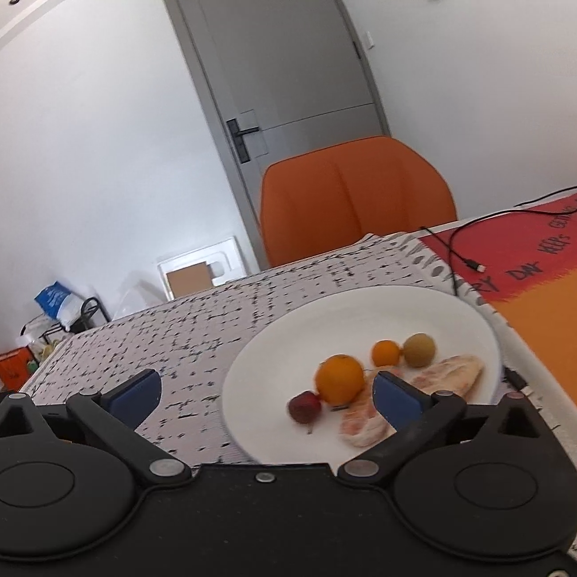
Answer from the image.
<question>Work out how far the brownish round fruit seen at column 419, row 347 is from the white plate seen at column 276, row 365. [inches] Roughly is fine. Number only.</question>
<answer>5</answer>
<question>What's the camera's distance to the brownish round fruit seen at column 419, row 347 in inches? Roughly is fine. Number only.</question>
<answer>9</answer>
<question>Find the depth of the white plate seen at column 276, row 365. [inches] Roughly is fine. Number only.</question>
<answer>11</answer>
